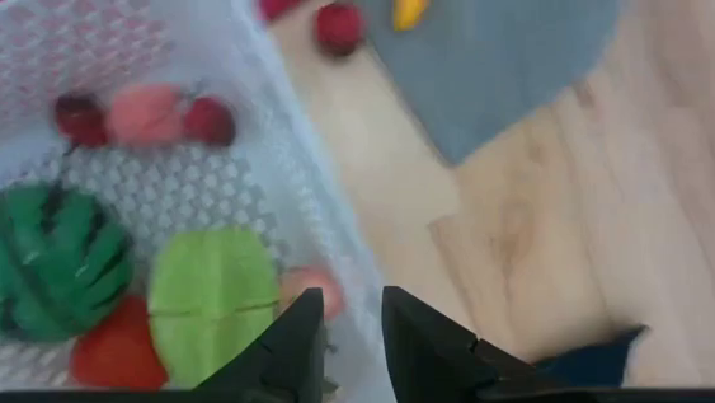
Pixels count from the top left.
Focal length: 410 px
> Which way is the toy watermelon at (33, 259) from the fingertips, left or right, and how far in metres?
left by 0.108 m
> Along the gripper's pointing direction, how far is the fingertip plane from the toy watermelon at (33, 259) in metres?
0.034 m
